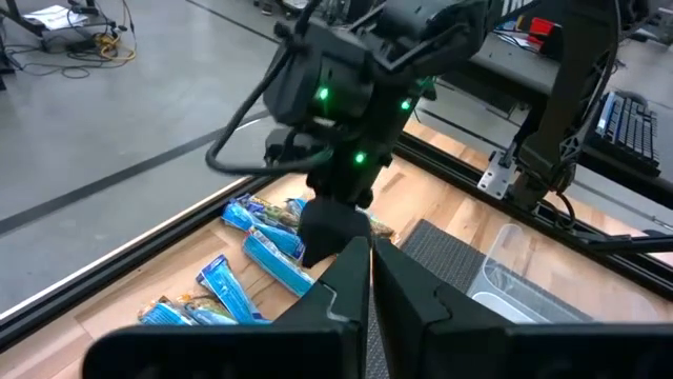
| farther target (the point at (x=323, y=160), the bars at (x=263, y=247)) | The bars at (x=263, y=247). |
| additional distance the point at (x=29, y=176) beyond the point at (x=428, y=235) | 97.4cm. |
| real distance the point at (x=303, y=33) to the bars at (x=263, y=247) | 26.9cm. |
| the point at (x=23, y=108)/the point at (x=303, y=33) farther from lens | The point at (x=23, y=108). |
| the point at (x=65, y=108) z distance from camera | 192.8cm. |
